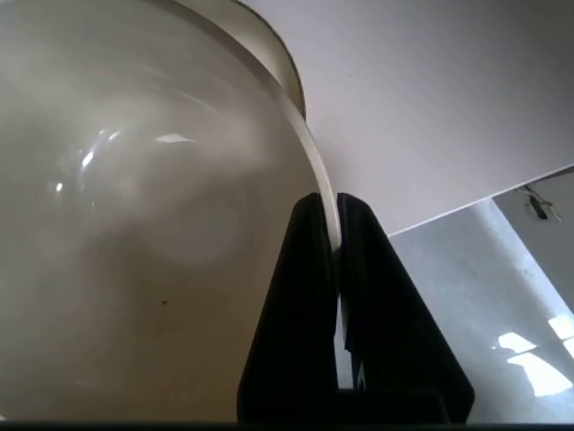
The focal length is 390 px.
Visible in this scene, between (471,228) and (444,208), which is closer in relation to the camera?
(444,208)

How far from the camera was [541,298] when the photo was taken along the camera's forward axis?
1.804ft

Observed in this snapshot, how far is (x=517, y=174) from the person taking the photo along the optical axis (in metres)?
0.20

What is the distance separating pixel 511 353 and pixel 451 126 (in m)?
0.50

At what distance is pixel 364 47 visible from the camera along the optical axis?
0.669 feet

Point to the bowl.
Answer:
(101, 216)

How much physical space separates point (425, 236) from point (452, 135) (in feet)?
1.38

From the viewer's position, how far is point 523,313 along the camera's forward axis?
555 millimetres

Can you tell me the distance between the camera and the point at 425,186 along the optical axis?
0.20 metres

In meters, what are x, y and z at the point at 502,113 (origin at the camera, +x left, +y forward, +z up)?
(-0.110, 0.193, 0.052)

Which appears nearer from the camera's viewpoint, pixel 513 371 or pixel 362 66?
pixel 362 66

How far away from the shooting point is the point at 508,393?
557mm

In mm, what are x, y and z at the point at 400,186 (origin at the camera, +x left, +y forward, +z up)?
(-61, 208, 16)

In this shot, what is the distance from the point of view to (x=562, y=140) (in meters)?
0.19

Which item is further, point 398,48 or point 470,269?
point 470,269

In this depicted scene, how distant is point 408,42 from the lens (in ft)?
0.65

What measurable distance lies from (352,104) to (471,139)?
65mm

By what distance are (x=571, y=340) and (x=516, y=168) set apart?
0.49m
